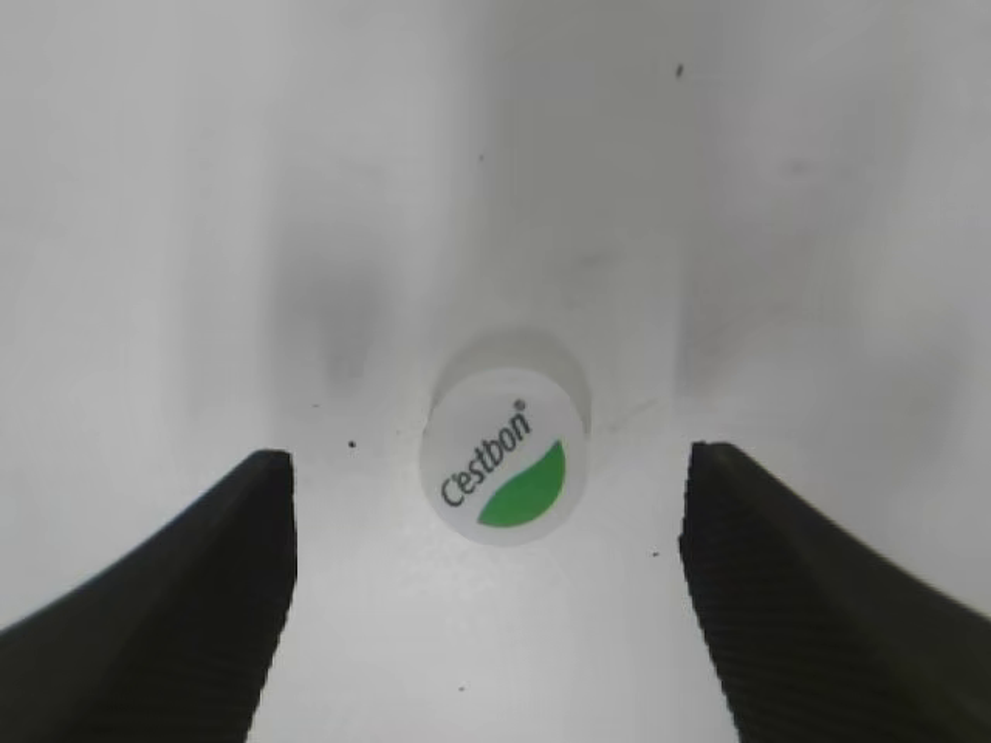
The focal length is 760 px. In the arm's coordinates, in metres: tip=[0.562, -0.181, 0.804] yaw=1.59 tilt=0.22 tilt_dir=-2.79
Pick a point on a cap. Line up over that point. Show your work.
Cap: pixel (505, 455)
Where the gripper would land: (496, 469)
Gap right in the image ≈ 0.002 m
Gap up in the image ≈ 0.003 m
Image right, in the arm's axes = (cos(yaw), sin(yaw)) = (cos(1.59), sin(1.59)) = (-0.019, 1.000)
Image up, in the arm's axes = (-sin(yaw), cos(yaw)) = (-1.000, -0.019)
Move = gap right · image right + gap up · image up = 0.002 · (-0.019, 1.000) + 0.003 · (-1.000, -0.019) = (-0.003, 0.002) m
New position = tip + move = (0.562, -0.181) + (-0.003, 0.002) = (0.559, -0.179) m
Distance to move = √((-0.003)² + 0.002²) = 0.004 m
Already lined up (within 0.02 m)? 0.004 < 0.02, so yes
